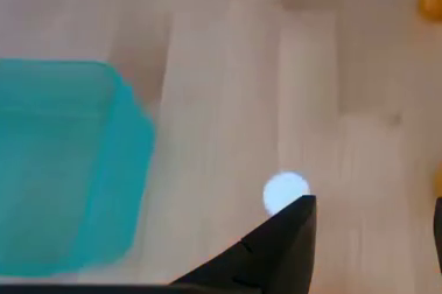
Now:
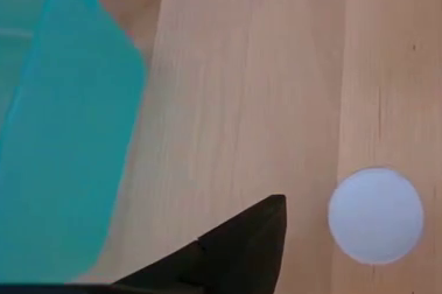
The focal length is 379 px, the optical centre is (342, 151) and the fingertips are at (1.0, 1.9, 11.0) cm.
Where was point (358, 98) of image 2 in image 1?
[288, 141]
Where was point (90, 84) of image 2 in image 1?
[129, 144]
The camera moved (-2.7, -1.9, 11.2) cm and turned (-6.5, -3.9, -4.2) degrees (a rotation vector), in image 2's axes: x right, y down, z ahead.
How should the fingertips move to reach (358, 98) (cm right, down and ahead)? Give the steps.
Match in image 1: (288, 141)
Lens distortion: small
With the camera's turn undone = (288, 141) rotated by (6.5, 3.9, 4.2) degrees = (316, 95)
Disparity in x = 316 − 358 = -42 px
Pixels from centre = 316 − 342 = -26 px
Depth = (focal length × move right − pixels from centre × move ahead) / disparity = (379 × (-2.7) − (-26) × 11.2) / (-42) = (-1023.3 − (-291.2)) / (-42) = -732.1 / (-42) = 17.4 cm
Right of the camera = (x − centre x) × depth / focal length = (358 − 342) × 17.4 / 379 = 0.7 cm
Down from the camera = (y − centre y) × depth / focal length = (98 − 151) × 17.4 / 379 = -2.4 cm
From the fingertips = (right, down, depth) − fingertips = (0.7, -2.4, 17.4) − (1.0, 1.9, 11.0) = (-0.3, -4.3, 6.4) cm
If I closed now, would that point be between the fingertips? no
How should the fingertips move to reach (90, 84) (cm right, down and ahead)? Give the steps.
Match in image 1: (129, 144)
Lens distortion: small
With the camera's turn undone = (129, 144) rotated by (6.5, 3.9, 4.2) degrees = (162, 87)
Disparity in x = 162 − 90 = 72 px
Pixels from centre = 162 − 342 = -180 px
Depth = (focal length × move right − pixels from centre × move ahead) / disparity = (379 × (-2.7) − (-180) × 11.2) / 72 = (-1023.3 − (-2016)) / 72 = 992.7 / 72 = 13.8 cm
Right of the camera ≈ -9.3 cm
Down from the camera ≈ -2.5 cm
From the fingertips = (right, down, depth) − fingertips = (-9.3, -2.5, 13.8) − (1.0, 1.9, 11.0) = (-10.3, -4.4, 2.8) cm
If I closed now, would that point be between the fingertips? no
